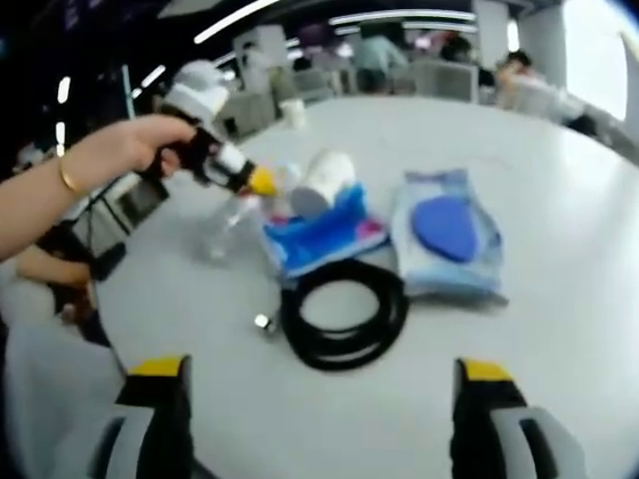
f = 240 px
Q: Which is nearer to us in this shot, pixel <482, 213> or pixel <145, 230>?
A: pixel <482, 213>
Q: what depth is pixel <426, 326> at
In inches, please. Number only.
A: 7.1
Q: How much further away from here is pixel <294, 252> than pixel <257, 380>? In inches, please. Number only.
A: 3.6
